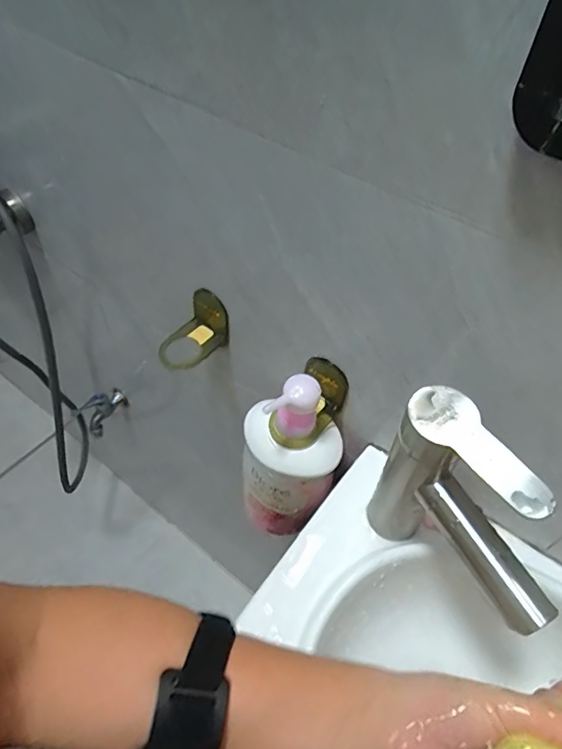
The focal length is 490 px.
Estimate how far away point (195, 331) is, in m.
0.486
